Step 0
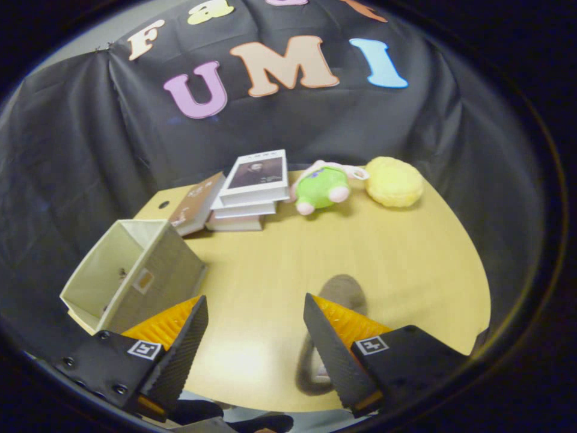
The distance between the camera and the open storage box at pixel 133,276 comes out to 213 millimetres.
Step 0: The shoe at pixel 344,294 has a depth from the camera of 256 millimetres.
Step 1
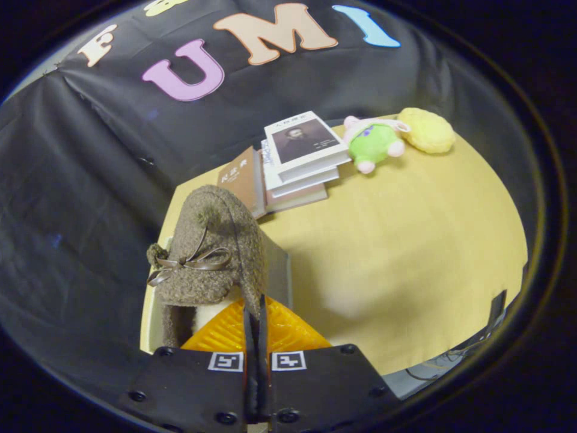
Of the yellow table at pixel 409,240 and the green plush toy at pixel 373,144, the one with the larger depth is the green plush toy.
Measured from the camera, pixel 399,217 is 377 millimetres away.
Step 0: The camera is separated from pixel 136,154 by 822 millimetres.
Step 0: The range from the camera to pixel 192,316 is 95 millimetres.
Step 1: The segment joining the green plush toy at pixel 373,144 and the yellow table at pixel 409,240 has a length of 256 millimetres.
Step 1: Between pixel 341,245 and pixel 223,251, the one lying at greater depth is pixel 341,245.
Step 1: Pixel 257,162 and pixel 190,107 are 466 millimetres apart.
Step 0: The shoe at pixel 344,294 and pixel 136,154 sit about 1216 millimetres from each other.
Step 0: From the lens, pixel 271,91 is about 642 millimetres away.
